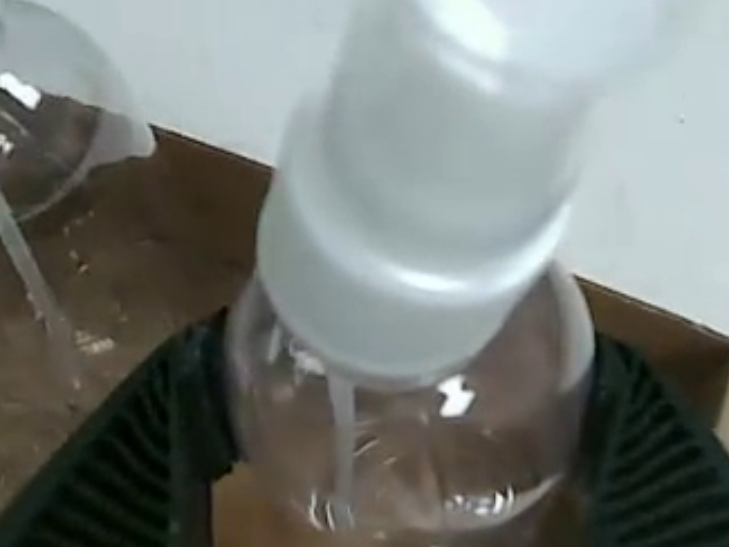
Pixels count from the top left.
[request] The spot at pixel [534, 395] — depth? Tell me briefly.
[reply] Maybe 123mm.
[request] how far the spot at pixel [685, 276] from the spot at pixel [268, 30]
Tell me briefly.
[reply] Around 133mm, point to point.
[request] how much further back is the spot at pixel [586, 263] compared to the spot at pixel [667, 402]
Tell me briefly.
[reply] It's 118mm farther away.
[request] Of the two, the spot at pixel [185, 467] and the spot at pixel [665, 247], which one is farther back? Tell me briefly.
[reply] The farther one is the spot at pixel [665, 247].
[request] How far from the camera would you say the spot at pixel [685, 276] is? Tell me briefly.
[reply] Roughly 229mm from the viewpoint.
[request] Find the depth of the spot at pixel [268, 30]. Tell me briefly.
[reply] It's roughly 283mm from the lens.
